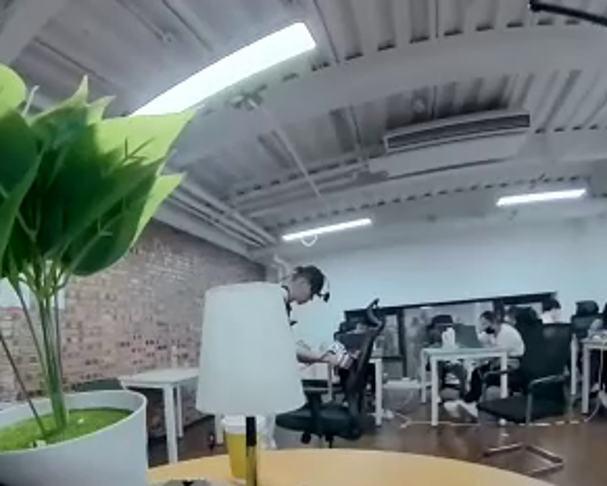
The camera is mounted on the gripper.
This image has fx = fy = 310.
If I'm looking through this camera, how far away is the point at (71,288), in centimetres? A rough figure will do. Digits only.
205

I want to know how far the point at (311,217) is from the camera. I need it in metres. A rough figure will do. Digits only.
5.92

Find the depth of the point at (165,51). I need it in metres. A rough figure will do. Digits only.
2.08

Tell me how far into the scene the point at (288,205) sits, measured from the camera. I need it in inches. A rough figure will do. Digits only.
175

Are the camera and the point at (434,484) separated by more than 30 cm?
Yes.

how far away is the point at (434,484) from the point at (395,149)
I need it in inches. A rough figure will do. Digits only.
126

